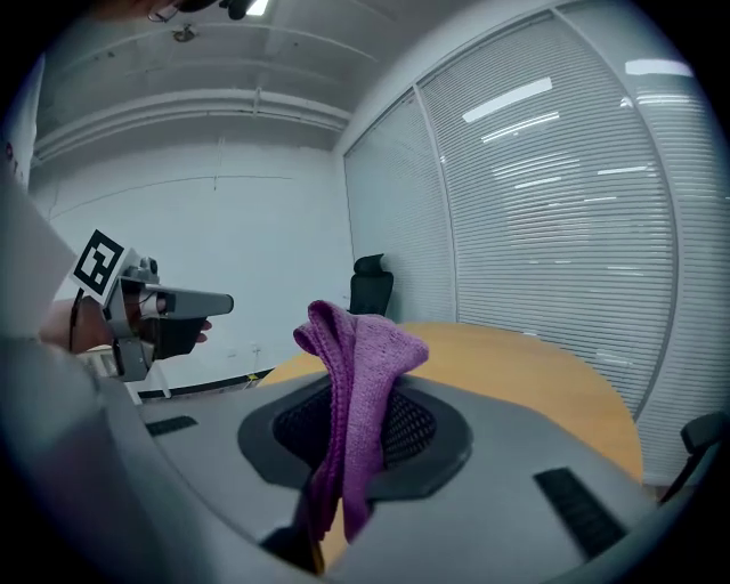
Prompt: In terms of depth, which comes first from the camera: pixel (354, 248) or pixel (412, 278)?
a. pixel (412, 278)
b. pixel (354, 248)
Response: a

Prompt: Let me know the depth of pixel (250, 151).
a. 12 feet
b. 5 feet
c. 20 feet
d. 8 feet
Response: b

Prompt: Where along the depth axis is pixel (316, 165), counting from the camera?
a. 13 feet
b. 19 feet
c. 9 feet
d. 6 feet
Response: d

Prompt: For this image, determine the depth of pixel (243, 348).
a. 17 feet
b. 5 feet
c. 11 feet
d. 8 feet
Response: b

